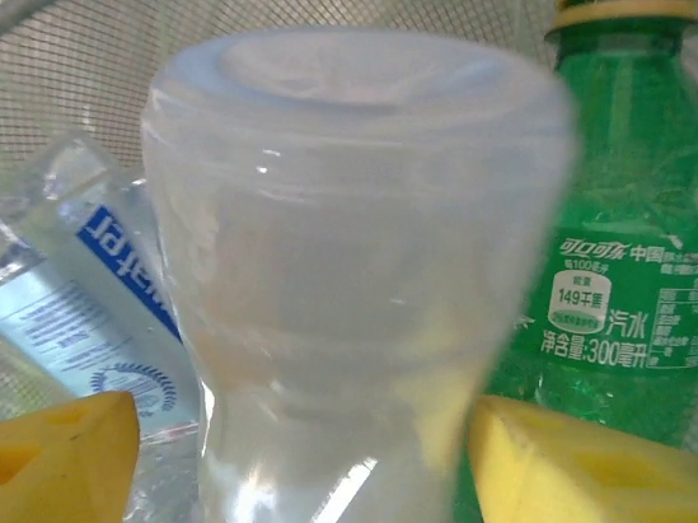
To have a horizontal scan of the image reach the blue-label bottle at (84, 303) only after the green bottle at (618, 227), should it begin at the left or right edge? -> Right
If the green bottle at (618, 227) were in the middle of the frame, which direction, right or left, would the camera turn to put the blue-label bottle at (84, 303) there instead? -> Left
Of the statements the green bottle at (618, 227) is nearer or the blue-label bottle at (84, 303) is nearer, regarding closeness to the lens, which one is an error? -> The blue-label bottle is nearer
